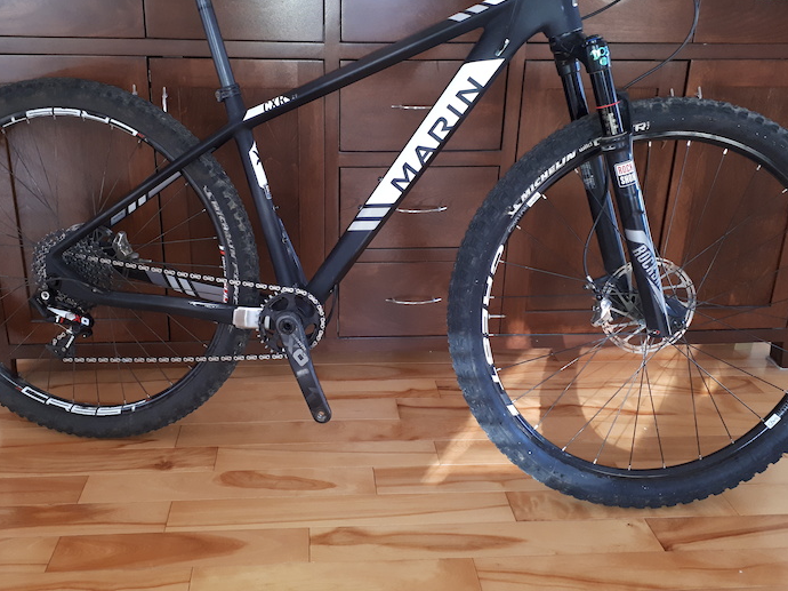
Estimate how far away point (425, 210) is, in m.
1.581
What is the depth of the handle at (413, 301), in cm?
165.9
